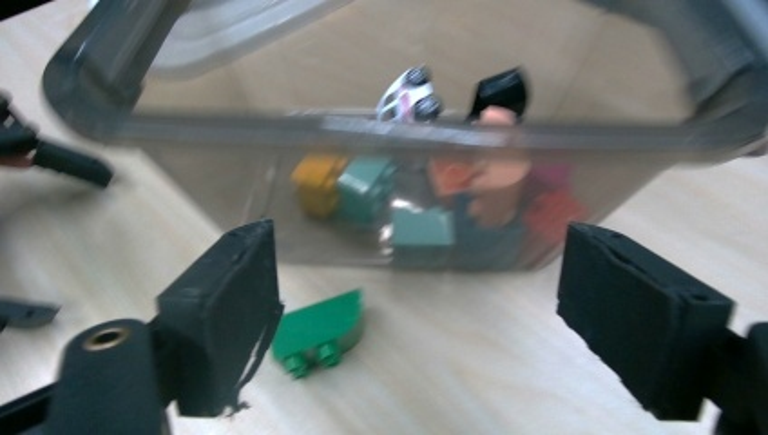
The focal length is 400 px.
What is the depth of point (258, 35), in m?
0.32
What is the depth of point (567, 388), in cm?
19.7
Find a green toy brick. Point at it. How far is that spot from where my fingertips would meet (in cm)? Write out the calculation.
Where the fingertips would meet: pixel (414, 240), depth ~ 11.2 cm
Green toy brick: pixel (317, 332), depth ~ 18.1 cm
Forward = object depth - fingertip depth = 18.1 - 11.2 = 6.9 cm
Right of the fingertips ~ -3.9 cm
Down from the fingertips ~ 4.7 cm
Straight-line distance = sqrt(forward**2 + right**2 + down**2) = sqrt(6.9**2 + (-3.9)**2 + 4.7**2) = 9.2 cm
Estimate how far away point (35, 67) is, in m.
0.33
